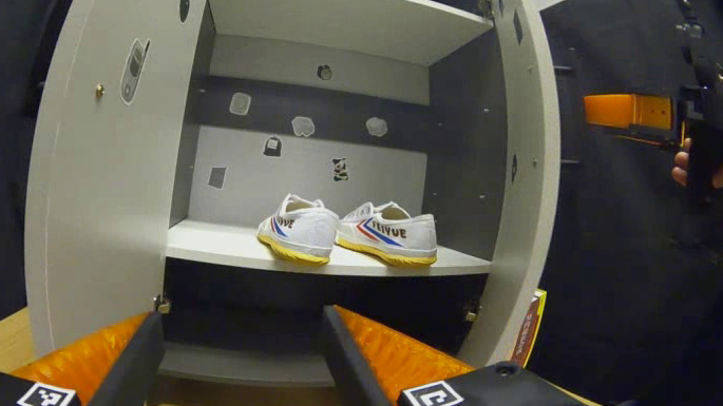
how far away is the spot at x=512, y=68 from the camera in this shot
Approximately 0.462 metres.

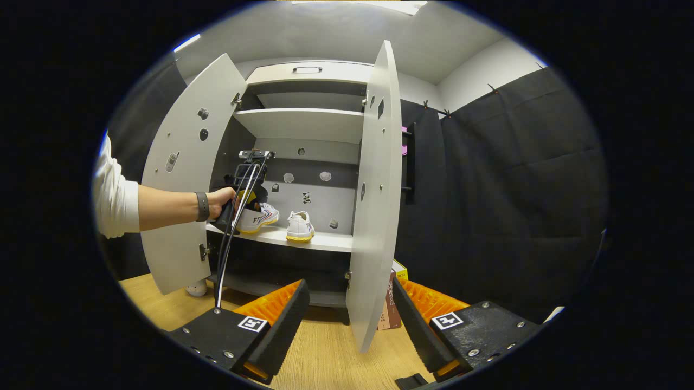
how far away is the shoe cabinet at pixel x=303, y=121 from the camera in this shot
Approximately 0.544 metres.

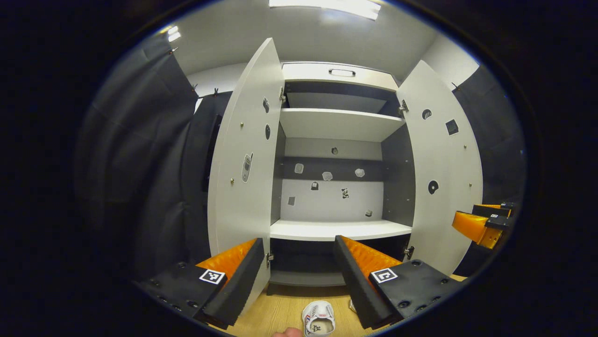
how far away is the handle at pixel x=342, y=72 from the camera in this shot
Approximately 0.476 metres.

